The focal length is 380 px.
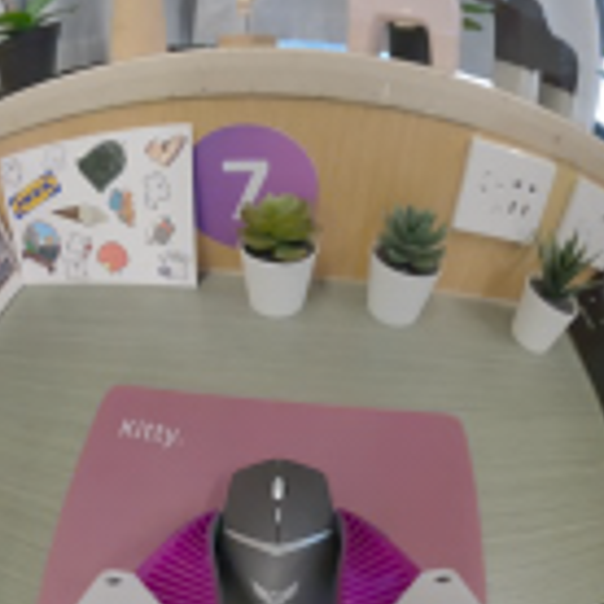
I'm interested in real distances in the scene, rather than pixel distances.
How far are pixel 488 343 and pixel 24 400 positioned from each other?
40.3 cm

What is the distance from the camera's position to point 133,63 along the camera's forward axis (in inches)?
9.39

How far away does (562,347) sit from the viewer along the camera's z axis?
332mm

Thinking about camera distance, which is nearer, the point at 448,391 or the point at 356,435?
the point at 356,435

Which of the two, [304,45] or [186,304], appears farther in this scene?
[304,45]

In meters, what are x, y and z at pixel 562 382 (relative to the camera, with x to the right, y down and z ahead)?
(0.249, 0.064, 0.295)

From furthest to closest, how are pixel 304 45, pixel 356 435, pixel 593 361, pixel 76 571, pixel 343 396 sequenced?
pixel 304 45 → pixel 593 361 → pixel 343 396 → pixel 356 435 → pixel 76 571

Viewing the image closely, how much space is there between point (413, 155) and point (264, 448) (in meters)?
0.251

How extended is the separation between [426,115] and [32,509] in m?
0.401

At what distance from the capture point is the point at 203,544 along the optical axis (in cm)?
10.7

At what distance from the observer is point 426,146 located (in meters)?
0.283

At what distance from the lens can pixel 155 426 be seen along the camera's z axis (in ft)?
0.764

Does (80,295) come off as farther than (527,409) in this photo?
Yes

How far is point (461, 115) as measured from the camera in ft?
0.855

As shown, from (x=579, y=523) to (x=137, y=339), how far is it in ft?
1.264

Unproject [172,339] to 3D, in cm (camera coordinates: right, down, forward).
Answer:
(-10.5, 2.8, 29.9)

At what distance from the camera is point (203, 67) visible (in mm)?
247

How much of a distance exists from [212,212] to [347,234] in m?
0.121

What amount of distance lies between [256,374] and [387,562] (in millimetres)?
193

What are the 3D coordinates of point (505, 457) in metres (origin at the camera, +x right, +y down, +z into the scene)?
(0.151, 0.105, 0.233)

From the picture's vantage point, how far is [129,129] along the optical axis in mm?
277

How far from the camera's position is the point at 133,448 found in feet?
0.715

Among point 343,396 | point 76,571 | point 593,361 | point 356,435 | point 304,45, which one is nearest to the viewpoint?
point 76,571
